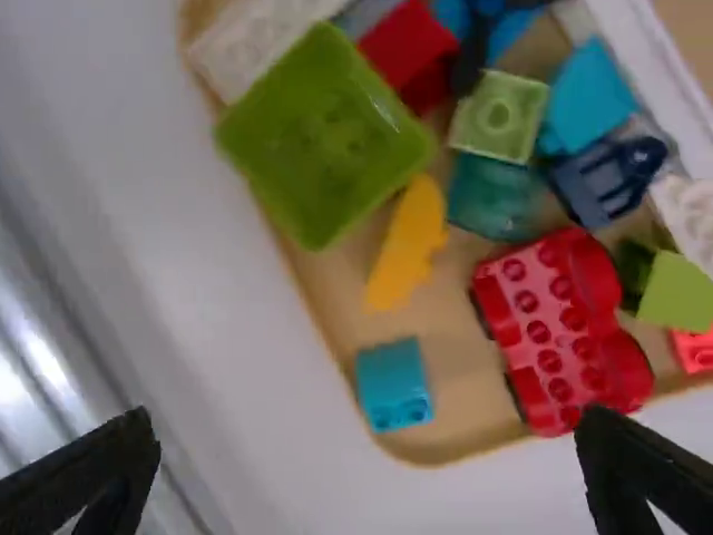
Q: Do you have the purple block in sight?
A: no
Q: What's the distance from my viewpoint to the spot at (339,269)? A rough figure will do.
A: The camera is 9in from the spot at (339,269).
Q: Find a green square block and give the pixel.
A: (325,136)
